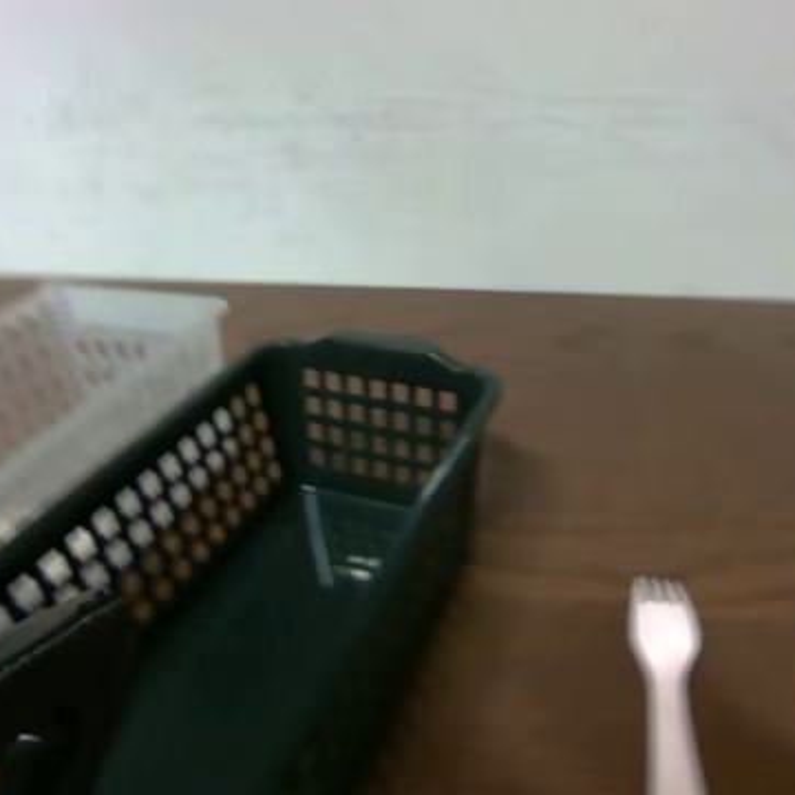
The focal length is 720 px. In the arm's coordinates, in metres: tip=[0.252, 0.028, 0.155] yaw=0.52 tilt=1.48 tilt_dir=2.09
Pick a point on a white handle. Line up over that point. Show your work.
White handle: at (674, 754)
Going straight down, the gripper lands: below the picture
Gap right in the picture ≈ 0.062 m
Gap up in the picture ≈ 0.094 m
Picture right, in the arm's axes = (cos(yaw), sin(yaw)) = (cos(0.52), sin(0.52)) = (0.868, 0.497)
Picture up, in the arm's axes = (-sin(yaw), cos(yaw)) = (-0.497, 0.868)
Move = gap right * picture right + gap up * picture up = 0.062 * (0.868, 0.497) + 0.094 * (-0.497, 0.868) = (0.007, 0.112) m
New position = tip + move = (0.252, 0.028) + (0.007, 0.112) = (0.259, 0.140) m
Distance to move = sqrt(0.007^2 + 0.112^2) = 0.112 m
Already lined up (within 0.02 m)? 0.112 >= 0.02, so no
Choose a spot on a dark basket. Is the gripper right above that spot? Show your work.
Dark basket: at (270, 522)
Going straight down, the gripper lands: below the picture
Gap right in the picture ≈ -0.111 m
Gap up in the picture ≈ 0.216 m
Picture right, in the arm's axes = (cos(yaw), sin(yaw)) = (cos(0.52), sin(0.52)) = (0.868, 0.497)
Picture up, in the arm's axes = (-sin(yaw), cos(yaw)) = (-0.497, 0.868)
Move = gap right * picture right + gap up * picture up = -0.111 * (0.868, 0.497) + 0.216 * (-0.497, 0.868) = (-0.204, 0.132) m
New position = tip + move = (0.252, 0.028) + (-0.204, 0.132) = (0.048, 0.160) m
Distance to move = sqrt((-0.204)^2 + 0.132^2) = 0.243 m
Lined up (within 0.02 m)? 0.243 >= 0.02, so no
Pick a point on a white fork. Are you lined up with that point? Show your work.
White fork: at (663, 626)
Going straight down, the gripper lands: below the picture
Gap right in the picture ≈ 0.070 m
Gap up in the picture ≈ 0.148 m
Picture right, in the arm's axes = (cos(yaw), sin(yaw)) = (cos(0.52), sin(0.52)) = (0.868, 0.497)
Picture up, in the arm's axes = (-sin(yaw), cos(yaw)) = (-0.497, 0.868)
Move = gap right * picture right + gap up * picture up = 0.070 * (0.868, 0.497) + 0.148 * (-0.497, 0.868) = (-0.013, 0.163) m
New position = tip + move = (0.252, 0.028) + (-0.013, 0.163) = (0.239, 0.191) m
Distance to move = sqrt((-0.013)^2 + 0.163^2) = 0.164 m
Lined up (within 0.02 m)? 0.164 >= 0.02, so no
